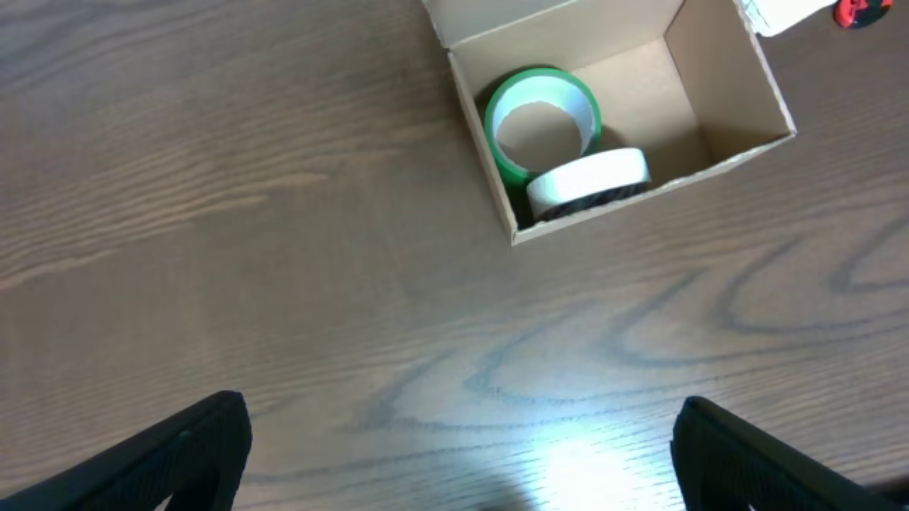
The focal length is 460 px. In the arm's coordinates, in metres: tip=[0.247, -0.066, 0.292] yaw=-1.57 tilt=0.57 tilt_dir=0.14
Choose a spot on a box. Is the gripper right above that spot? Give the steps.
Box: at (663, 56)
Spot straight below the gripper: (487, 333)
Error right in the image ≈ 0.154 m
Error up in the image ≈ 0.242 m
Image right, in the arm's axes = (cos(yaw), sin(yaw)) = (cos(-1.57), sin(-1.57)) = (0.001, -1.000)
Image up, in the arm's axes = (-sin(yaw), cos(yaw)) = (1.000, 0.001)
Move = error right × image right + error up × image up = 0.154 × (0.001, -1.000) + 0.242 × (1.000, 0.001) = (0.242, -0.154) m
Target = tip + move = (0.247, -0.066) + (0.242, -0.154) = (0.489, -0.220) m
Distance to move = √(0.242² + (-0.154)²) = 0.287 m
Lined up (within 0.02 m)? 0.287 ≥ 0.02, so no
